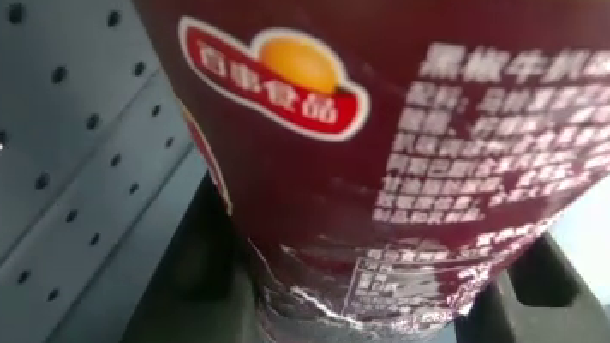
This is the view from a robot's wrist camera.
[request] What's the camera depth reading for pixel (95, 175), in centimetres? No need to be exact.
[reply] 19
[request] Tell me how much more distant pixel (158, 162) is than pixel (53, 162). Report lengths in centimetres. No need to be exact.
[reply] 6
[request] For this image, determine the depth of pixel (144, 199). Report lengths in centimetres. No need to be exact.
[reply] 23
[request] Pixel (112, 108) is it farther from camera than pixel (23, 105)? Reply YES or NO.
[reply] YES
